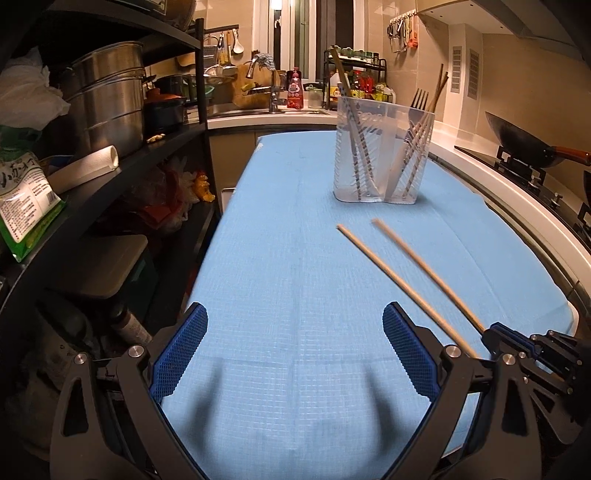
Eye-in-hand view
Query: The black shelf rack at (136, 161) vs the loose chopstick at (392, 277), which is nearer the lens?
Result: the loose chopstick
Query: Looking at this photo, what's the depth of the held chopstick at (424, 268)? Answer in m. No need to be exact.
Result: 0.21 m
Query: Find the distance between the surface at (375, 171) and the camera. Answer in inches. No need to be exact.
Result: 12 in
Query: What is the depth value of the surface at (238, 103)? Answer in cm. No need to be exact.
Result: 121 cm
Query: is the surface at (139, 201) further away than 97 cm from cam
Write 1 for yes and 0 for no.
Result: 0
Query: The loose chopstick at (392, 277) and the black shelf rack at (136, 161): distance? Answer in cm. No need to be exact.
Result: 51 cm
